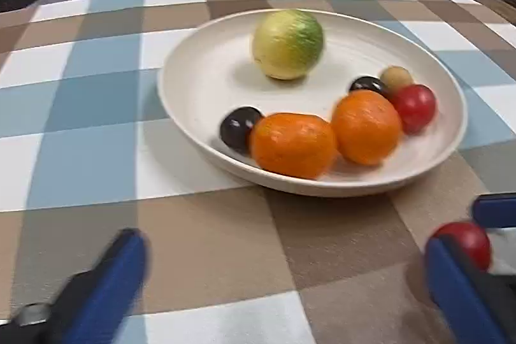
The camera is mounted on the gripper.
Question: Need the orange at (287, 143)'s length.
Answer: 1.7 inches

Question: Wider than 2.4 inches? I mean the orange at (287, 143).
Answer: Nope

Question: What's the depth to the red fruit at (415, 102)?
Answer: 9.1 inches

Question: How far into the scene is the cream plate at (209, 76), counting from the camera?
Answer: 10.6 inches

